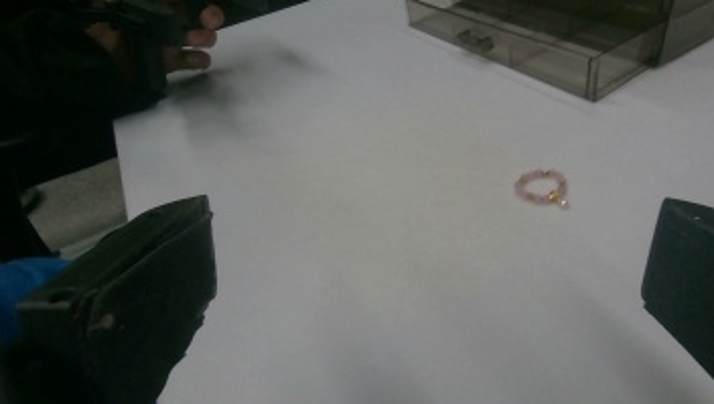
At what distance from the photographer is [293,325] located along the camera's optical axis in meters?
0.20

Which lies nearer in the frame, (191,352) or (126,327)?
(126,327)

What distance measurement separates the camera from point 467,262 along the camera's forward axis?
21.0cm

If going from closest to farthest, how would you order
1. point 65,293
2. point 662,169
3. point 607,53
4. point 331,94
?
point 65,293, point 662,169, point 607,53, point 331,94

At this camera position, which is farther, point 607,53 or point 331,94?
point 331,94

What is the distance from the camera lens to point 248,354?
199 millimetres

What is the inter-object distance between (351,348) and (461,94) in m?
0.21

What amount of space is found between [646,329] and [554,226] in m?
0.06

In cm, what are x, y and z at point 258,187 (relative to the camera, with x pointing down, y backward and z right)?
(-0.9, -29.0, -6.3)

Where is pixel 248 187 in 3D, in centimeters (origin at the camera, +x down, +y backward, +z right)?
(-0.9, -29.2, -7.0)

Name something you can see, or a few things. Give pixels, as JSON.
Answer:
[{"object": "ring", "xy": [540, 187]}]

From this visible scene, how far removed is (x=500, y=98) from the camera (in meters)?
0.31

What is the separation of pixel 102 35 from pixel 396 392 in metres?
0.38

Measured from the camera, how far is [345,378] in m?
0.18

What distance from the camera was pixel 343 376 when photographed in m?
0.18

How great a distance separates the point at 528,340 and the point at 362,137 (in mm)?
181

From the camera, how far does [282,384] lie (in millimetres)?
184

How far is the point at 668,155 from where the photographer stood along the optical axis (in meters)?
0.23
